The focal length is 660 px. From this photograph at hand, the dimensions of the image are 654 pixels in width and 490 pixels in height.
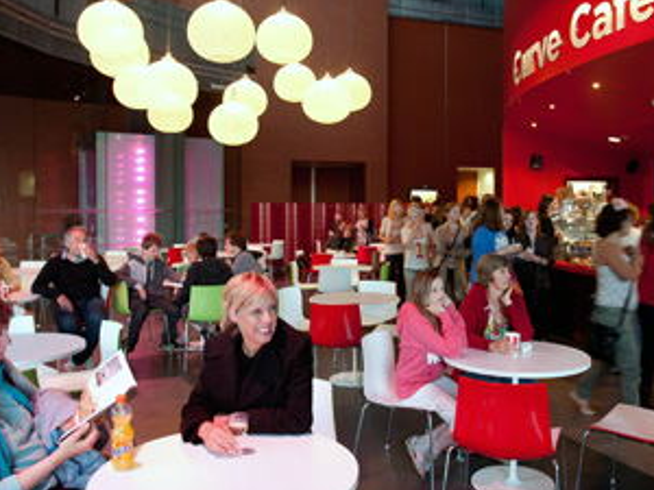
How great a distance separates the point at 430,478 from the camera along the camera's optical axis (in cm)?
388

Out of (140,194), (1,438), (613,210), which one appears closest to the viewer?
(1,438)

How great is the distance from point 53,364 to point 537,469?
4337 millimetres

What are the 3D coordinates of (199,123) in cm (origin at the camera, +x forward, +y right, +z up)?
(1359, -256, 250)

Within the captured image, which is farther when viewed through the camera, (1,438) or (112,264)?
(112,264)

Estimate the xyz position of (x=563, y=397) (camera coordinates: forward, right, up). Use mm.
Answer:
(5425, 2003, -1286)

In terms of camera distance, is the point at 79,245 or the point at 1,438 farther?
the point at 79,245

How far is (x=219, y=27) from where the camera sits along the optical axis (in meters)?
4.68

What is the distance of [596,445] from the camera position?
14.2 feet

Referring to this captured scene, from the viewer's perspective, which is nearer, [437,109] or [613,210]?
[613,210]

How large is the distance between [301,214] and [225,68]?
4.18 meters

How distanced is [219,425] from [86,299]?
3.87 m

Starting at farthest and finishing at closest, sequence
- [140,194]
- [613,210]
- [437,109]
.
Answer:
[437,109]
[140,194]
[613,210]

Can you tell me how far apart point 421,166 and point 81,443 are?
14.2m

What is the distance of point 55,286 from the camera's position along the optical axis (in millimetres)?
5747

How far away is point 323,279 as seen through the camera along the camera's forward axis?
6654mm

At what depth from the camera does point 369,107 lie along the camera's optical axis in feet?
49.7

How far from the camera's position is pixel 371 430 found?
4.77 m

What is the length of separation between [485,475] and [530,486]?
0.89 ft

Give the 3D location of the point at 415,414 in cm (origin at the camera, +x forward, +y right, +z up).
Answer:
(507, 69, -131)

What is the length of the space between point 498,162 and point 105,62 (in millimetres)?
12680

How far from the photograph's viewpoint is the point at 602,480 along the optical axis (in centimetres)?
376

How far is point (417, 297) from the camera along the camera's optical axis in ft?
12.3
